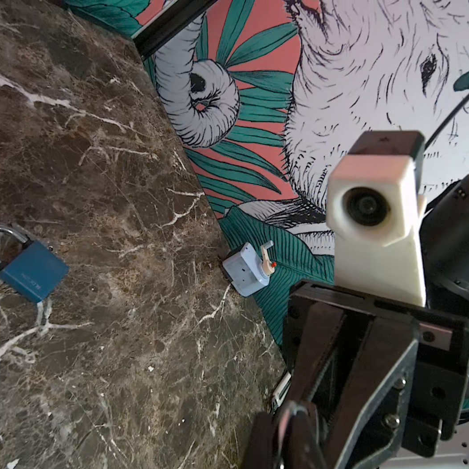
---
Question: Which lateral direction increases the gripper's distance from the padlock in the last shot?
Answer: Right

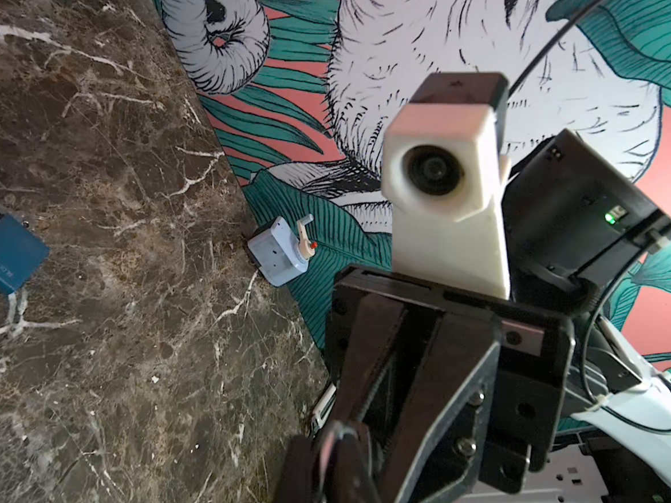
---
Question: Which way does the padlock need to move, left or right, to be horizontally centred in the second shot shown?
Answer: Right

